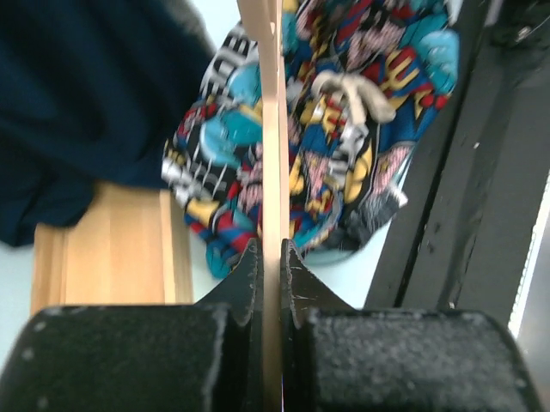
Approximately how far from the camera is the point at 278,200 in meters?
0.131

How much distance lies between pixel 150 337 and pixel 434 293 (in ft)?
1.460

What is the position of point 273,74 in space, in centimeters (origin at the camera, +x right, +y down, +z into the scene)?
(-0.1, -5.3, 13.6)

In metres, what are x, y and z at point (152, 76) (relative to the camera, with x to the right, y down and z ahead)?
(-0.137, -0.142, 0.372)

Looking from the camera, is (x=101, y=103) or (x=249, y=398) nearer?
(x=249, y=398)

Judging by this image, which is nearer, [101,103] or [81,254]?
[101,103]

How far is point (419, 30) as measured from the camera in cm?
37.6

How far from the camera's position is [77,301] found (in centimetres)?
52.3

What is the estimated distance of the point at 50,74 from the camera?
1.086 feet

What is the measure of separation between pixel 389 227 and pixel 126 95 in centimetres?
36.2

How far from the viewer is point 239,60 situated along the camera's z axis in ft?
1.399

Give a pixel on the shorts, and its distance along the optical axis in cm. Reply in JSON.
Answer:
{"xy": [344, 130], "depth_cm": 37.5}

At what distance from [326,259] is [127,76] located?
29.1cm

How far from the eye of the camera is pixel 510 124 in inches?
17.13

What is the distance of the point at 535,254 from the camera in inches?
15.65

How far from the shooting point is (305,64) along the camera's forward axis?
420 mm

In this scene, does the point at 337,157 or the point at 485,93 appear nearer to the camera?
the point at 337,157

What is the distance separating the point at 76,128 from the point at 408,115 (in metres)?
0.388
